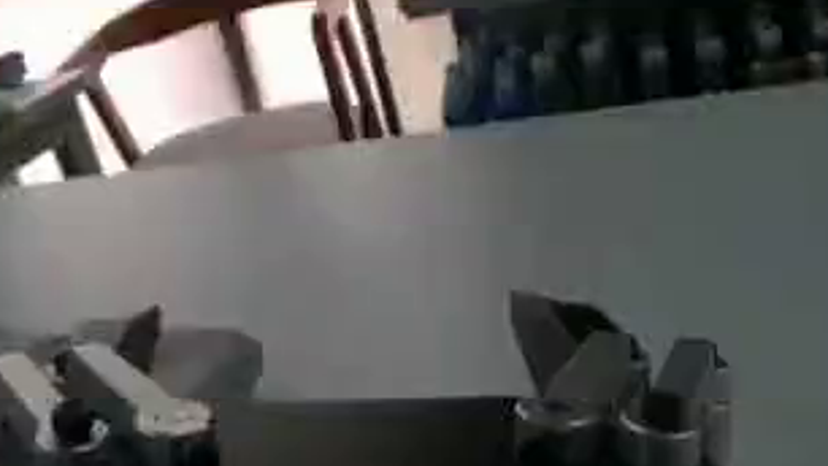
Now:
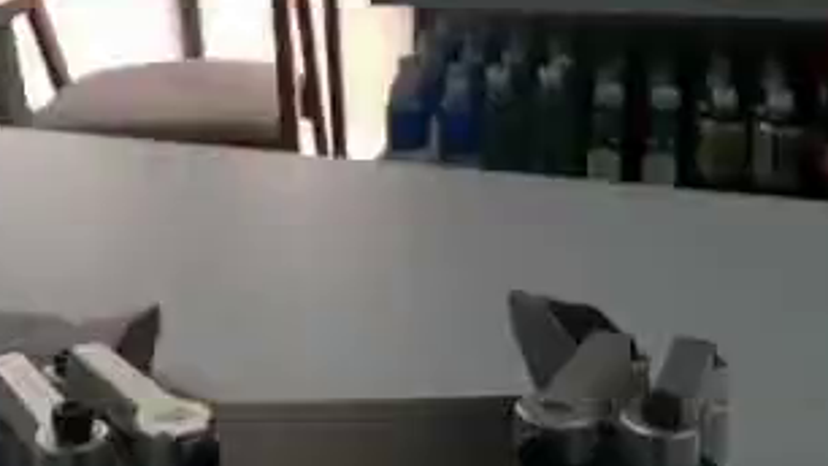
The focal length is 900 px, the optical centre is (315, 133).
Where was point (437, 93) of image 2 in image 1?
[487, 93]
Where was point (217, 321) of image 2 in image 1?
[285, 286]
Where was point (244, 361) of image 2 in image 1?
[312, 312]
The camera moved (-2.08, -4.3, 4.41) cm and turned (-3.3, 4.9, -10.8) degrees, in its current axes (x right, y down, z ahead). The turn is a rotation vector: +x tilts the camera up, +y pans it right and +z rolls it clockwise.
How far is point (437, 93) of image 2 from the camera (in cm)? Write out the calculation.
In image 1: (487, 93)
Lens distortion: small
Without the rotation = (487, 93) rotated by (3.3, -4.9, 10.8) degrees = (418, 67)
Parallax in y = 67 − 93 = -26 px
Pixels from centre = 67 − 133 = -66 px
Depth = (focal length × move down − pixels from centre × move ahead) ÷ parallax = (900 × (-4.3) − (-66) × 4.41) ÷ (-26) = (-3870 − (-291.06)) ÷ (-26) = -3578.94 ÷ (-26) = 137.7 cm
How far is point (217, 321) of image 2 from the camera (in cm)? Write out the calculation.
In image 1: (285, 286)
Lens distortion: small
Without the rotation = (285, 286) rotated by (3.3, -4.9, 10.8) degrees = (185, 219)
Parallax in y = 219 − 321 = -102 px
Pixels from centre = 219 − 133 = 86 px
Depth = (focal length × move down − pixels from centre × move ahead) ÷ parallax = (900 × (-4.3) − 86 × 4.41) ÷ (-102) = (-3870 − 379.26) ÷ (-102) = -4249.26 ÷ (-102) = 41.7 cm
